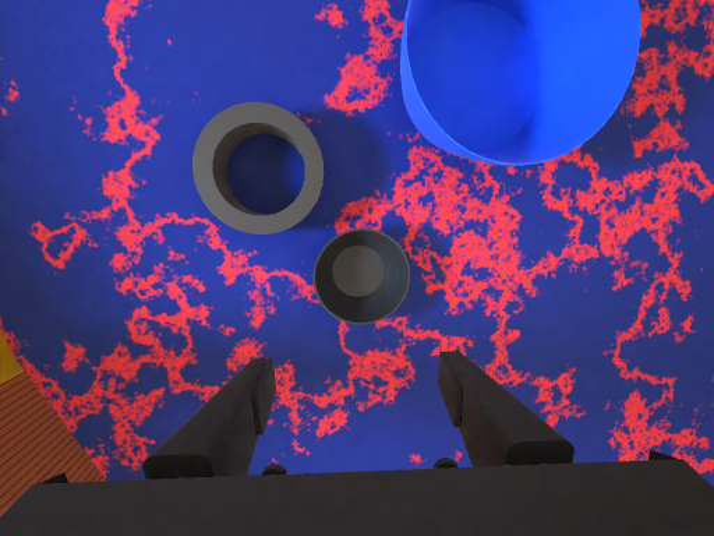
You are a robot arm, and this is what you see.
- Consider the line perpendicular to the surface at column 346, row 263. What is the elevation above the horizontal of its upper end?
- About 90°.
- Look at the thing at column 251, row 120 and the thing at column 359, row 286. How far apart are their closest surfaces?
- About 3.0 cm.
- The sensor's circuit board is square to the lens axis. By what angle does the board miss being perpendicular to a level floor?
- About 79°.
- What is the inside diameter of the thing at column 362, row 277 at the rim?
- About 8.7 cm.
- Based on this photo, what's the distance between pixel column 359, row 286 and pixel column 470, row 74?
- About 23.3 cm.
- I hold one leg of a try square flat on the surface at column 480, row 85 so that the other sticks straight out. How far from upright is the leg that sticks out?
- About 0°.
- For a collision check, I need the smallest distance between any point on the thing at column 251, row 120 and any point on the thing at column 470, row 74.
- About 8.2 cm.
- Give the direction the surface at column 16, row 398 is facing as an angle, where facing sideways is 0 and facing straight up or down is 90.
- About 0°.
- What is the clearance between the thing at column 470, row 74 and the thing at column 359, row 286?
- About 8.9 cm.
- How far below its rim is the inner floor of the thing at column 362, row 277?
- About 3.4 cm.
